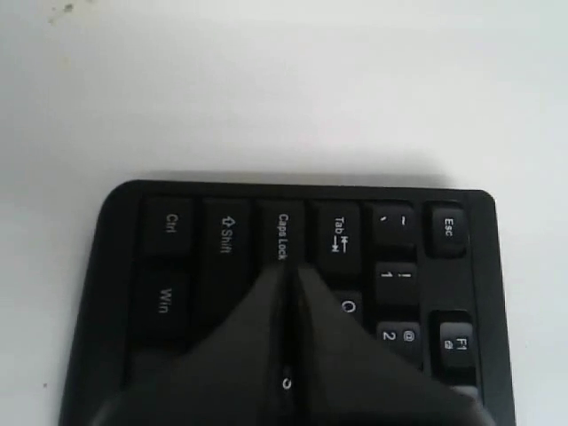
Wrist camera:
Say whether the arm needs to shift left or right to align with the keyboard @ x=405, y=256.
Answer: Horizontally, the keyboard @ x=405, y=256 is offset from the gripper to the right.
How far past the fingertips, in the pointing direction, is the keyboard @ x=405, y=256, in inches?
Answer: Looking down the gripper's axis, the fingertips are behind the keyboard @ x=405, y=256 by 1.3 in.
